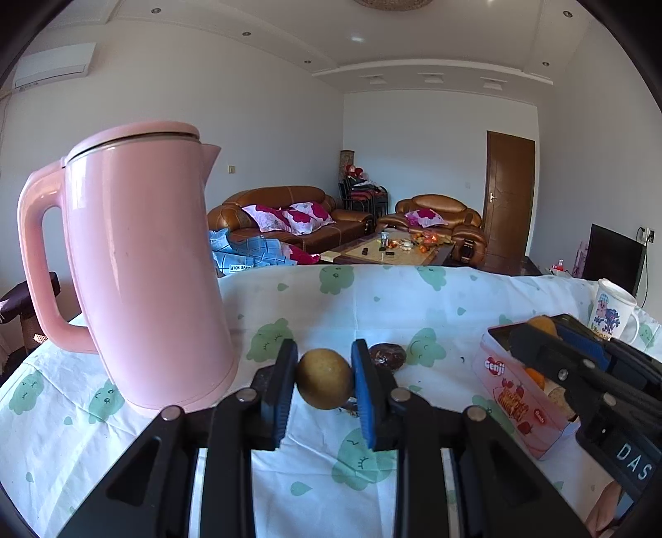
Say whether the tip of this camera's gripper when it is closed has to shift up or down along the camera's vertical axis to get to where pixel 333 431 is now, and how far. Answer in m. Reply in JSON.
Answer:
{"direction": "down", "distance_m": 0.081}

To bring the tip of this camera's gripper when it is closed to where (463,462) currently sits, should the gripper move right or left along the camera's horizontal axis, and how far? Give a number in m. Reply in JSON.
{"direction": "right", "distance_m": 0.041}

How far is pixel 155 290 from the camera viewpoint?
5.82 inches

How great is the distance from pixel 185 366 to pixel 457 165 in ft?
14.786

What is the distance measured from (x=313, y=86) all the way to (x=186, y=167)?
4366 millimetres

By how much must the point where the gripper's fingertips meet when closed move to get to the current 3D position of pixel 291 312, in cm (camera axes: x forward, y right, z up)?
(16.7, -3.7, 0.0)

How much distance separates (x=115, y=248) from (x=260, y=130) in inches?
127.84

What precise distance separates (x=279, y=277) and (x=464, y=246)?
3.193 meters

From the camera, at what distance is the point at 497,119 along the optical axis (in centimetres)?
279.2

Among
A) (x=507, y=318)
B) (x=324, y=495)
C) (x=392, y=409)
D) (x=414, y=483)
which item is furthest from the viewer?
(x=507, y=318)

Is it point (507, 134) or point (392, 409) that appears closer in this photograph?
point (392, 409)

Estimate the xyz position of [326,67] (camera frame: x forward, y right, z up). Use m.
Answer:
(2.874, 0.045, 3.350)

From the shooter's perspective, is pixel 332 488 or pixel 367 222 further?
pixel 367 222

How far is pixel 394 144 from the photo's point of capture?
3834 millimetres

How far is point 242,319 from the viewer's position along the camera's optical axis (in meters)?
0.293

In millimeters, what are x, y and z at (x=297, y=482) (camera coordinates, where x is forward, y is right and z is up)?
(132, -18, -135)

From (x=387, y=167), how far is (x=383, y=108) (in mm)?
1169

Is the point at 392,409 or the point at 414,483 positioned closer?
the point at 414,483

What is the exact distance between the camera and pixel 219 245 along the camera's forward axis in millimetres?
1184

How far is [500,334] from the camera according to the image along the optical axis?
9.06 inches

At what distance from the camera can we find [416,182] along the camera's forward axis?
389.2 centimetres

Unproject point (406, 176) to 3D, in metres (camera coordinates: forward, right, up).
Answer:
(3.932, 1.427, 1.841)

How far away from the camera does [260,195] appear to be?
2645 mm

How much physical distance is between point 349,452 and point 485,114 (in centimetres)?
481.3

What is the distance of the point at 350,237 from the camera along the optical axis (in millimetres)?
2999

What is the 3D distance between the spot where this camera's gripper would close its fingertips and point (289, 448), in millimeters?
96

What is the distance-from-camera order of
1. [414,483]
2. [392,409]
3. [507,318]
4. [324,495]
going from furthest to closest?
[507,318] → [324,495] → [392,409] → [414,483]
